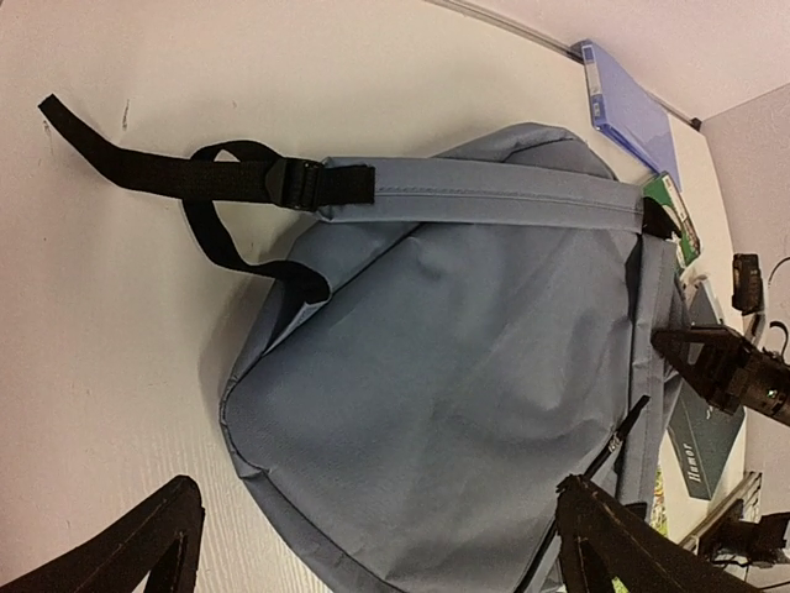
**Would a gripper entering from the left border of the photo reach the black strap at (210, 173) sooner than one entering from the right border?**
Yes.

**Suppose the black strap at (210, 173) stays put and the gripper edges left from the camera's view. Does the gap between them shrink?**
Yes.

